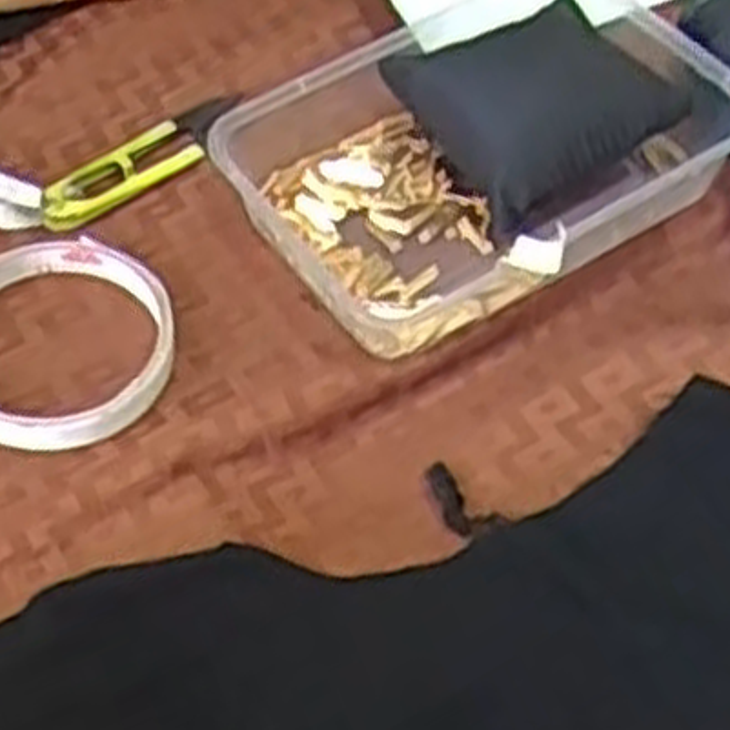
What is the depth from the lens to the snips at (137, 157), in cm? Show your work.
Edges: (40, 211), (235, 104)
Physical size across the view: about 8.6 cm
Apparent size = sqrt((235 - 40)^2 + (211 - 104)^2) = 222 px
Focal length: about 1400 px
Distance from the camera = focal length * physical size / apparent size = 1400 * 8.6 / 222 = 54.2 cm
